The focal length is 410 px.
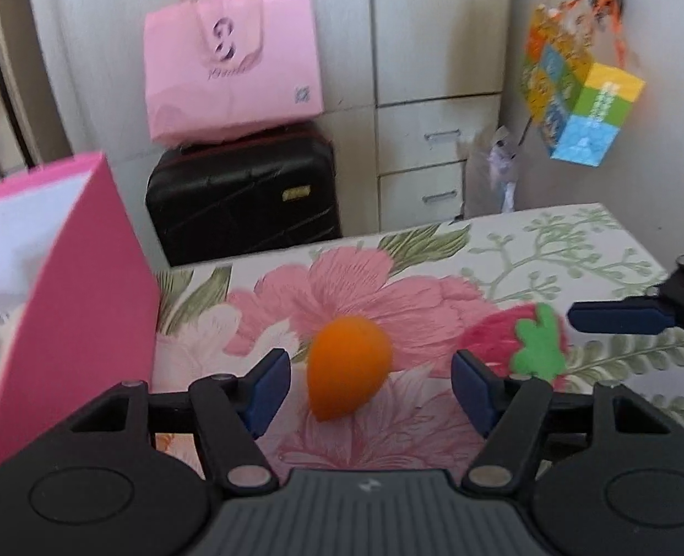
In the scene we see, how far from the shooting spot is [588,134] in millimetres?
557

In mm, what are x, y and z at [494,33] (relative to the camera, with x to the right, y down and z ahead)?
(357, -581, 804)

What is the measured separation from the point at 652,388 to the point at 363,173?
0.88 meters

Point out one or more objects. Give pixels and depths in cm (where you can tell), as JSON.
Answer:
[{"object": "open pink box", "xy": [71, 296], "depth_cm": 14.2}, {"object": "orange soft egg-shaped sponge", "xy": [349, 368]}, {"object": "floral tablecloth", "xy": [555, 247], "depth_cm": 28.1}, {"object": "colourful bag", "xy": [577, 98], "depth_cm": 51.2}, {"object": "pink paper bag", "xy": [233, 70], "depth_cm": 62.9}, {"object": "black suitcase", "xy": [244, 192], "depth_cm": 68.4}]

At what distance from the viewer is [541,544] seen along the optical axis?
0.145ft

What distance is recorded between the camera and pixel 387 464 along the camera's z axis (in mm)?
178

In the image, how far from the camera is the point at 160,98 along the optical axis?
2.038ft

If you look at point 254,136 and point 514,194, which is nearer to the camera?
point 254,136

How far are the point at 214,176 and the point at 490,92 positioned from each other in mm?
704

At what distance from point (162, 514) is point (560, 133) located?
2.314 feet

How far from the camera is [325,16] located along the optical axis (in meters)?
0.71

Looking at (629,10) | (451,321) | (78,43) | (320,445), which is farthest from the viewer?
(78,43)

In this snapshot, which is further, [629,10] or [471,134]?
[471,134]

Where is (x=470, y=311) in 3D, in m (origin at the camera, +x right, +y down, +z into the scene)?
(0.078, 0.020, 0.242)

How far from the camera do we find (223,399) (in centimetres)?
9.1

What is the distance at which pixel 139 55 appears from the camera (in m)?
0.66

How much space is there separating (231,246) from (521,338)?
63.8 cm

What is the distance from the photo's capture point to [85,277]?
158mm
